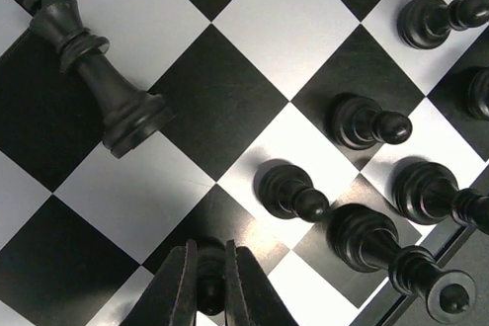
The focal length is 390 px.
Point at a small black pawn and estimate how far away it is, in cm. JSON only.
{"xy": [427, 21], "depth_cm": 10.8}
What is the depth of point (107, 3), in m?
0.101
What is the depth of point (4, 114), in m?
0.100
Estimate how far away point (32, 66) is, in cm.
9.9
